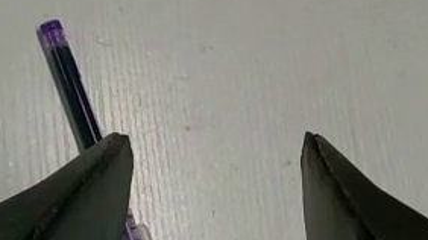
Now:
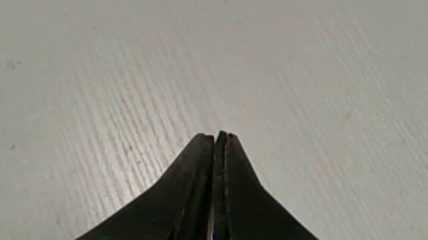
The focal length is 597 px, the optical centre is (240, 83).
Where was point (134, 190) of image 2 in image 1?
[283, 203]
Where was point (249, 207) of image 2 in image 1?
on the gripper
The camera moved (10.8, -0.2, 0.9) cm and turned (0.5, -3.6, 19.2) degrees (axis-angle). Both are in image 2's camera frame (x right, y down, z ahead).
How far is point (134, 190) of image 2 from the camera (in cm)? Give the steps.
Same point in image 1: (283, 203)
Lens distortion: small
With the camera's turn undone = (283, 203) rotated by (-0.5, 3.6, -19.2) degrees = (359, 182)
Parallax in x = 359 - 134 = 225 px
Pixels from centre = 359 - 240 = 119 px
Depth = (focal length × move right - pixels from centre × move ahead) / parallax = (597 × 10.8 - 119 × 0.9) / 225 = (6447.6 - 107.1) / 225 = 6340.5 / 225 = 28.2 cm
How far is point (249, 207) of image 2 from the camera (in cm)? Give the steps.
Same point in image 1: it moves with the camera, so can't triangulate
Depth ≈ 9.7 cm
